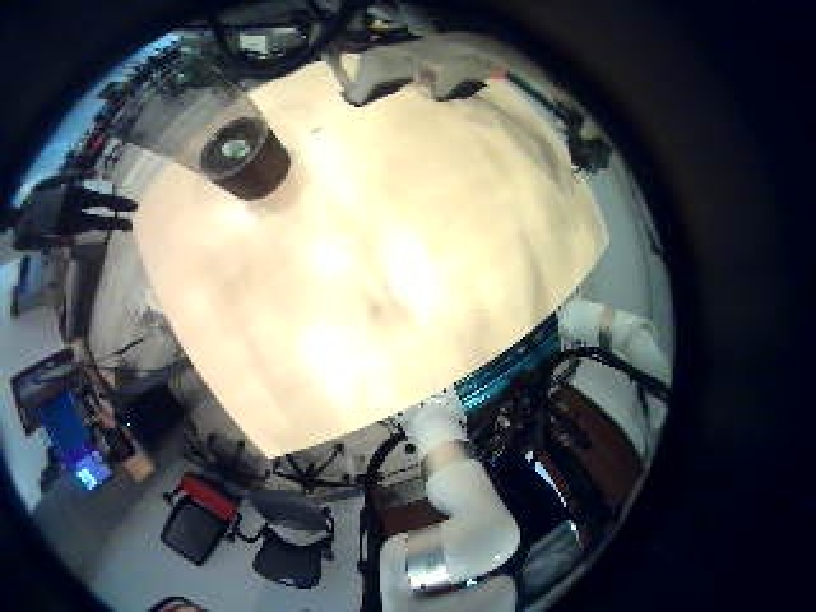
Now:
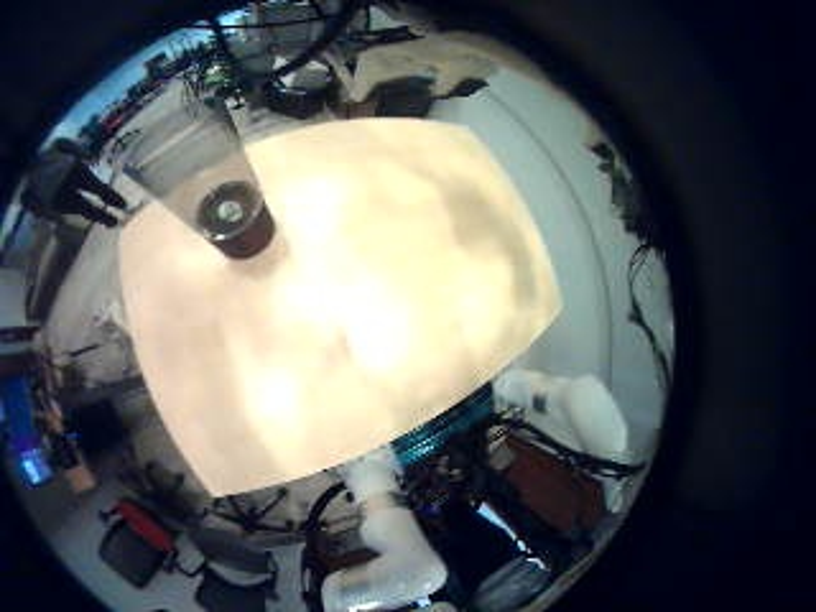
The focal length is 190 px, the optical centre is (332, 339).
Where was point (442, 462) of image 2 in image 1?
[503, 409]
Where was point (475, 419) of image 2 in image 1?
[541, 357]
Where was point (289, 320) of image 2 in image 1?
[324, 251]
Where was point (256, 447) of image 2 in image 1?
[307, 400]
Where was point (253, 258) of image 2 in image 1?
[270, 196]
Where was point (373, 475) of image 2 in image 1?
[436, 423]
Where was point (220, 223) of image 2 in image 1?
[226, 160]
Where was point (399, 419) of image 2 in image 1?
[461, 358]
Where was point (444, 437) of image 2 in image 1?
[510, 378]
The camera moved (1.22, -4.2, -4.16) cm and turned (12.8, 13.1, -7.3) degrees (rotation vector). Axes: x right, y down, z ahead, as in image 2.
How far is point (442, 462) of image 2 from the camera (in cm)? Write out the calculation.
Same point in image 1: (503, 409)
Lens distortion: too large to triangulate
Depth by eye ≈ 45.9 cm
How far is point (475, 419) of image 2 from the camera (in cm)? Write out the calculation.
Same point in image 1: (541, 357)
Lens distortion: too large to triangulate
Depth by eye ≈ 42.6 cm
